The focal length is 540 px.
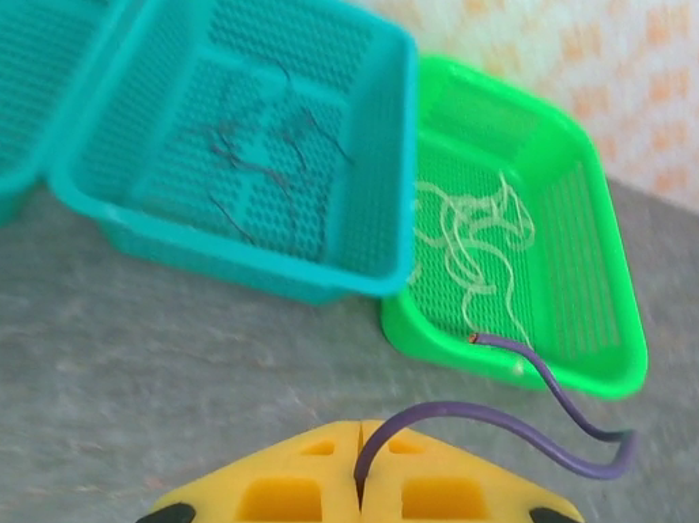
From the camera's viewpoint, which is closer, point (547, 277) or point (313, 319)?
point (313, 319)

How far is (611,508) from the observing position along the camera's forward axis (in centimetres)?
50.8

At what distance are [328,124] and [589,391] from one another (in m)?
0.39

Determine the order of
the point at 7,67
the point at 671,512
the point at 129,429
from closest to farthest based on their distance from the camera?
the point at 129,429 → the point at 7,67 → the point at 671,512

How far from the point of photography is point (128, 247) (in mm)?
425

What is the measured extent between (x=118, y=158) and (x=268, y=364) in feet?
0.69

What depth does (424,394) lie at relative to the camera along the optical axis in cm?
49.0

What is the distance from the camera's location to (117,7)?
434 mm

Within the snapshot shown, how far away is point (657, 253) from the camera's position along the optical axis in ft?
2.49

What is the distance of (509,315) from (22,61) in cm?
54.0

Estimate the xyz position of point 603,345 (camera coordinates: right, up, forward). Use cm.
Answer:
(24.7, -8.2, 51.8)

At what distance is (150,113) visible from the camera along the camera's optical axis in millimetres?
492

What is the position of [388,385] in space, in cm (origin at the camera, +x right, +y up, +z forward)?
(3.5, -11.0, 48.0)

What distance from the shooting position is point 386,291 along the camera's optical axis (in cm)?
39.3

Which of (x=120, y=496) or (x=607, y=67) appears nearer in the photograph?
(x=120, y=496)

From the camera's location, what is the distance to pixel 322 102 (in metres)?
0.63

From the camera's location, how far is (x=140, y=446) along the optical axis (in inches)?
14.90

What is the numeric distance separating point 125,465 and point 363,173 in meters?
0.33

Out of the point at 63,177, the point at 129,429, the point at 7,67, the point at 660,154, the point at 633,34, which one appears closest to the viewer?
the point at 63,177

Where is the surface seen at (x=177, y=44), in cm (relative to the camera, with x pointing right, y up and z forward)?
(-17.3, 21.9, 53.2)

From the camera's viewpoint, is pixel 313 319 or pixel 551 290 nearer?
pixel 313 319

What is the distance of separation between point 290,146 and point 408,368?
0.26 meters

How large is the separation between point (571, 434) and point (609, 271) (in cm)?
16.9
